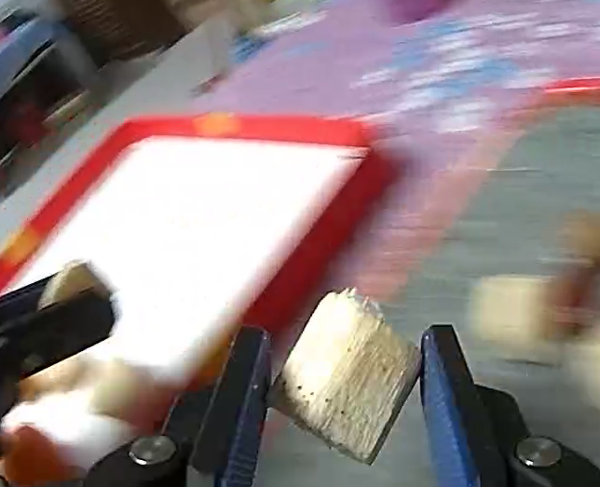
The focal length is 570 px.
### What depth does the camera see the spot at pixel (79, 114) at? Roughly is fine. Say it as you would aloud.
three hundred seventy-one centimetres

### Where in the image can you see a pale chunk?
(348, 388)

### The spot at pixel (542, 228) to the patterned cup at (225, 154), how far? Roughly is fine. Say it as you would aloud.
no patterned cup in view

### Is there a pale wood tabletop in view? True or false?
false

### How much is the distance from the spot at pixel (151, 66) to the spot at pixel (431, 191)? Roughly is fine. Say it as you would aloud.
three hundred sixty-eight centimetres

